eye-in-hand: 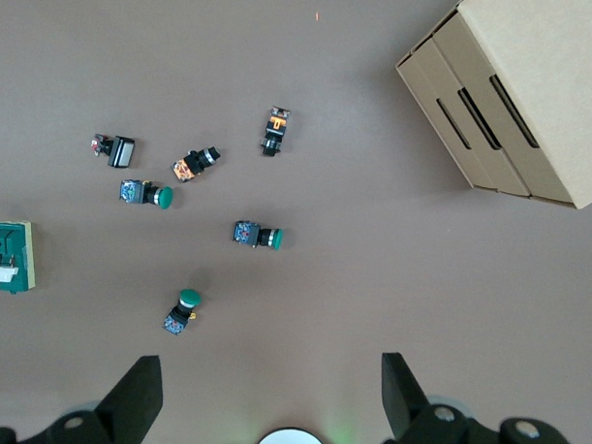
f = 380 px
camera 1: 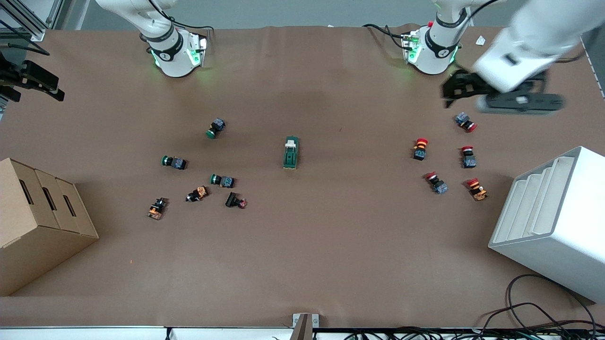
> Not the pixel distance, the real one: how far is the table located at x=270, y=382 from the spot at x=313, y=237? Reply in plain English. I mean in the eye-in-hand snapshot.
The table located at x=270, y=382 and the spot at x=313, y=237 sit about 11 inches from each other.
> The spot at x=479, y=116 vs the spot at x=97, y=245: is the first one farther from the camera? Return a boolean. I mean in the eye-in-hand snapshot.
false
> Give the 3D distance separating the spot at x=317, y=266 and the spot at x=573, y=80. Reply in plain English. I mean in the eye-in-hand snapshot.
The distance from the spot at x=317, y=266 to the spot at x=573, y=80 is 17 inches.
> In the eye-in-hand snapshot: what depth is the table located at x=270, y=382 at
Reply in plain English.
The table located at x=270, y=382 has a depth from the camera of 28 inches.
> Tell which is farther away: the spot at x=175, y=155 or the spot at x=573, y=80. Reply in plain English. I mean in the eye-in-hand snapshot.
Of the spot at x=175, y=155 and the spot at x=573, y=80, the camera is farther from the spot at x=175, y=155.
